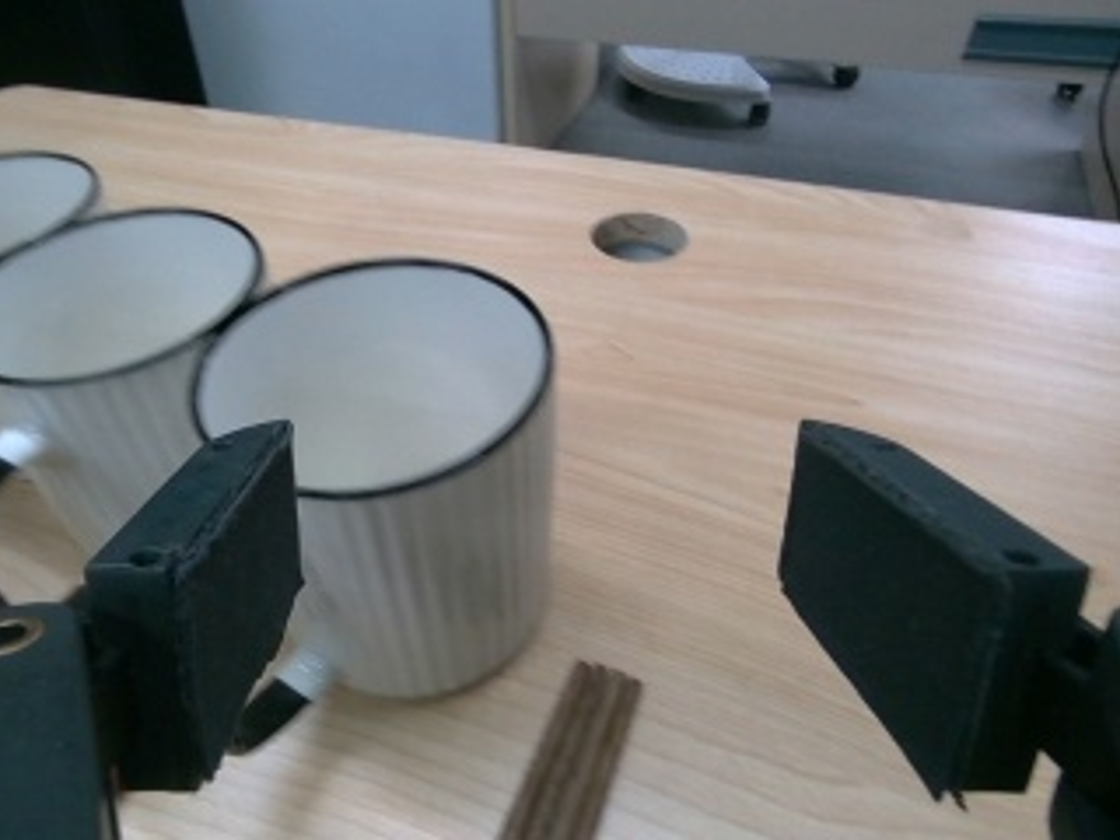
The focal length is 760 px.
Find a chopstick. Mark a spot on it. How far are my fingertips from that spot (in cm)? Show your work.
Where the fingertips would meet: pixel (537, 463), depth ≈ 11.2 cm
Chopstick: pixel (579, 750), depth ≈ 20.4 cm
Forward = object depth − fingertip depth = 20.4 − 11.2 = 9.2 cm
Right of the fingertips ≈ 1.9 cm
Down from the fingertips ≈ 8.3 cm
Distance = √(forward² + right² + down²) = √(9.2² + 1.9² + 8.3²) = 12.5 cm
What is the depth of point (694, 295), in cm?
35.8
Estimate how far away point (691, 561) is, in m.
0.250
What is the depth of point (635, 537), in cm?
25.8
